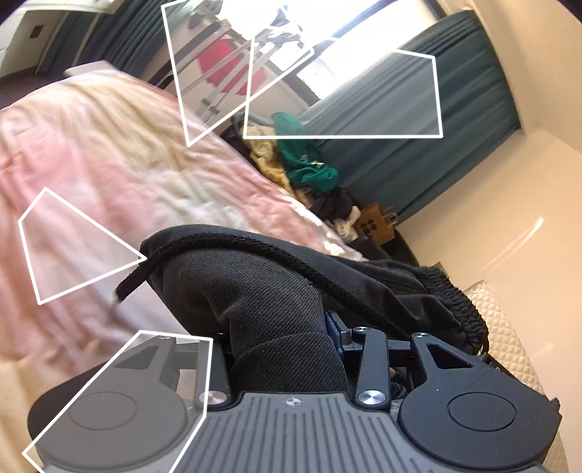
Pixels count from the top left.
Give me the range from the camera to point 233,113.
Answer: I'd estimate 1.549 m.
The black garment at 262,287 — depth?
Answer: Depth: 0.100 m.
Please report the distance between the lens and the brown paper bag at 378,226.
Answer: 1.954 m, roughly.
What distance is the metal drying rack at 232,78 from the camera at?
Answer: Looks like 1.058 m.
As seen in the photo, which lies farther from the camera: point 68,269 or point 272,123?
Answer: Farther: point 272,123
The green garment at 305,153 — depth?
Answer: The camera is 1.653 m from the green garment at 305,153.
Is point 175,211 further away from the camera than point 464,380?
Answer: Yes.
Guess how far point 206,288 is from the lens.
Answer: About 0.103 m.
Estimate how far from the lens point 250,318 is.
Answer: Its depth is about 0.092 m.
